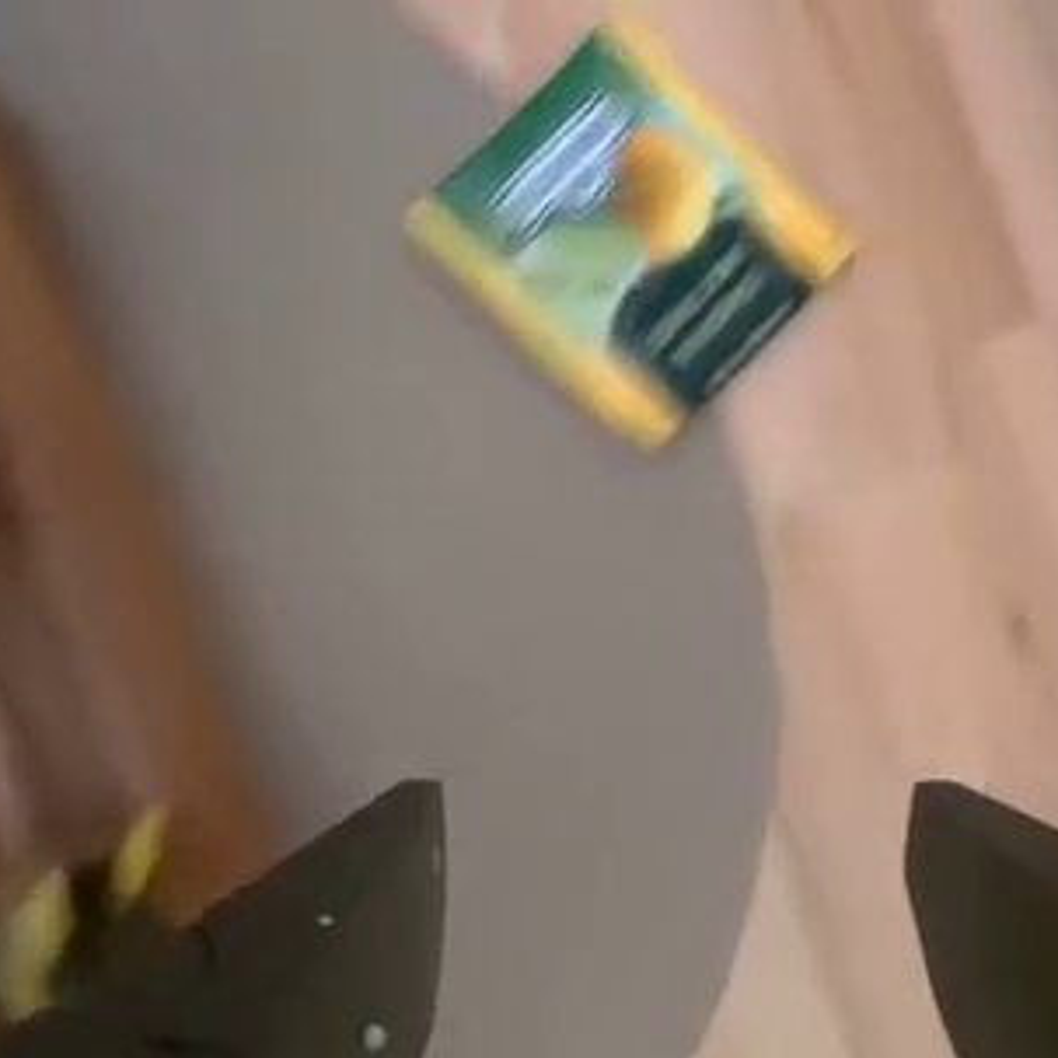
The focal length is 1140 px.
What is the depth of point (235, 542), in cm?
25.7
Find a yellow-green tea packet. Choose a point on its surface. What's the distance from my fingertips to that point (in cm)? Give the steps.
Where the fingertips would meet: pixel (699, 825), depth ≈ 10.9 cm
Yellow-green tea packet: pixel (619, 228), depth ≈ 24.6 cm
Ahead = object depth − fingertip depth = 24.6 − 10.9 = 13.7 cm
Right of the fingertips ≈ -0.4 cm
Down from the fingertips ≈ -10.6 cm
Distance = √(ahead² + right² + down²) = √(13.7² + (-0.4)² + (-10.6)²) = 17.3 cm
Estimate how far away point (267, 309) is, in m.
0.254
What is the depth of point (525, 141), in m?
0.246
